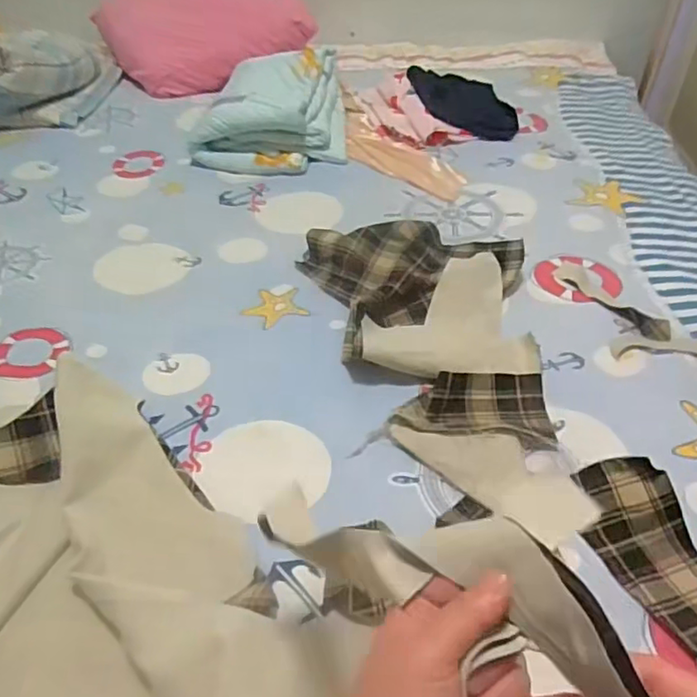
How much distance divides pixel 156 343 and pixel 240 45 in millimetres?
1010

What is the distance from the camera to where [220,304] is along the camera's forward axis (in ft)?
3.002

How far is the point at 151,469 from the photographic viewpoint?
2.239ft

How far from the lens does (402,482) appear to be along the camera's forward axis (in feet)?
2.294

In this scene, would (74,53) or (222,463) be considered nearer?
(222,463)

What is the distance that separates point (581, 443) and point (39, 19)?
6.860ft

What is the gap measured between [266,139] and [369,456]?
78.3 centimetres

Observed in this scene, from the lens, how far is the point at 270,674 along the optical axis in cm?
52.7

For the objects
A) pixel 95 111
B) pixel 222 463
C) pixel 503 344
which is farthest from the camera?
pixel 95 111

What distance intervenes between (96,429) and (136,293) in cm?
30.6

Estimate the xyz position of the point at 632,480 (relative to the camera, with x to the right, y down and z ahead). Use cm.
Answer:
(30.0, 14.0, 63.6)

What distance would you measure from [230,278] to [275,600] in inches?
20.75

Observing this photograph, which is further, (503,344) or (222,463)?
(503,344)

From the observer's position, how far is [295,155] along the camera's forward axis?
1244mm

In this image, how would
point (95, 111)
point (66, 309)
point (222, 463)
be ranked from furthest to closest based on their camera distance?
point (95, 111)
point (66, 309)
point (222, 463)

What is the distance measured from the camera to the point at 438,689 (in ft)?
0.867

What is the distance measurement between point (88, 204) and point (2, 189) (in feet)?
0.653

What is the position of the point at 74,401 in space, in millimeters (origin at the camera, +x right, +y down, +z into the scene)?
(-320, 62, 700)

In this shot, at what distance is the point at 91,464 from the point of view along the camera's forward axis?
67.0cm

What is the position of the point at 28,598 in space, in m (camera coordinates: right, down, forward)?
(-0.322, 0.252, 0.604)

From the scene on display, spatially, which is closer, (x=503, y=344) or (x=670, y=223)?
(x=503, y=344)

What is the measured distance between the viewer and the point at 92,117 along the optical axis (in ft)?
4.639

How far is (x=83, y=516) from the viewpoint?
637 millimetres
